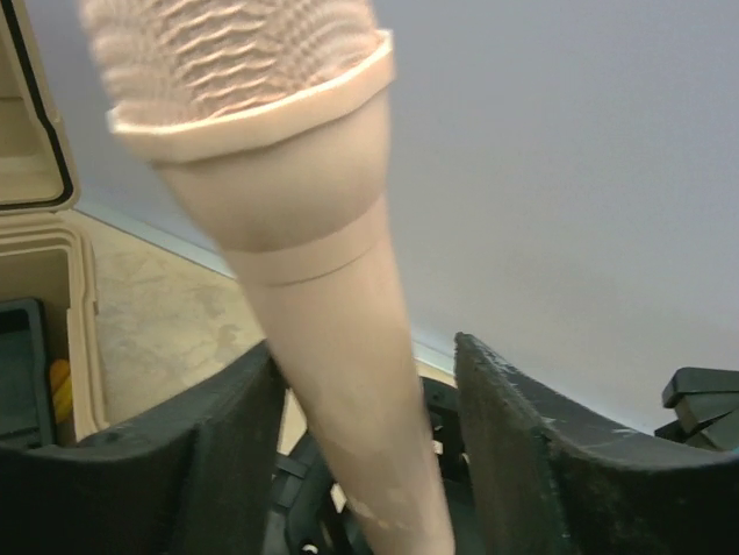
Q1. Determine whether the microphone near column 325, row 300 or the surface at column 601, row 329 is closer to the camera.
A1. the microphone near column 325, row 300

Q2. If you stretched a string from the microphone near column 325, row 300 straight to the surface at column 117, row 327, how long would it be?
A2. 47.8 cm

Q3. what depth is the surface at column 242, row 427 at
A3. 9.5 cm

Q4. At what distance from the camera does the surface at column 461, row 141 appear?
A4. 39.4 cm

